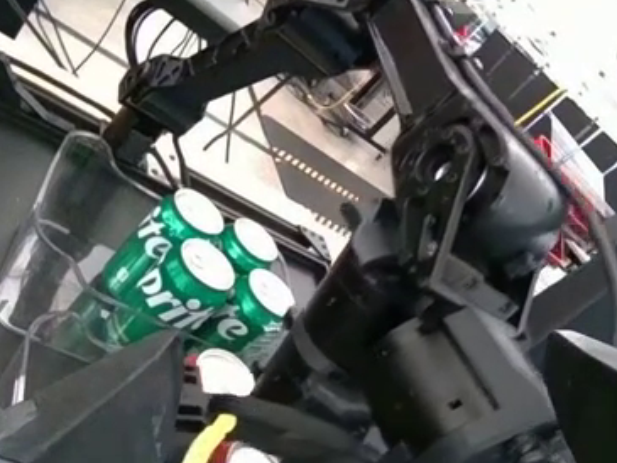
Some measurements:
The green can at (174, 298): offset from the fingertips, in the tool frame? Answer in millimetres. Using the gripper's own axes, the move from the fingertips to the green can at (174, 298) is 124 mm left, 130 mm down and 308 mm forward.
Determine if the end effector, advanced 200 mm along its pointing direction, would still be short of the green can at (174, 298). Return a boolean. True
